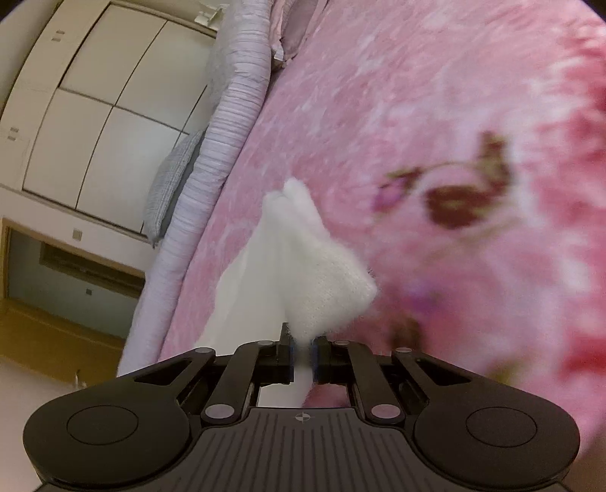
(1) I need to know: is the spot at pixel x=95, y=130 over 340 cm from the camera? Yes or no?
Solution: no
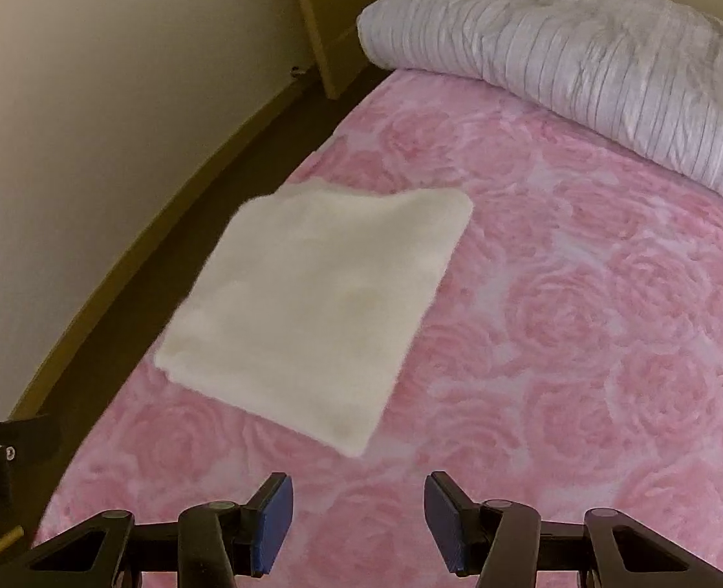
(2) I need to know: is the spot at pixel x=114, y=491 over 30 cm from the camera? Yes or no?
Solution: yes
